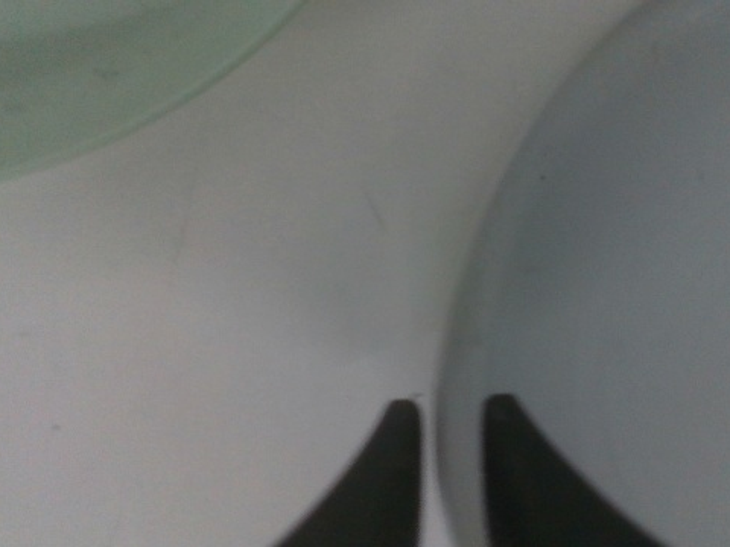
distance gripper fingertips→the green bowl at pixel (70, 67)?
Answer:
9.3 cm
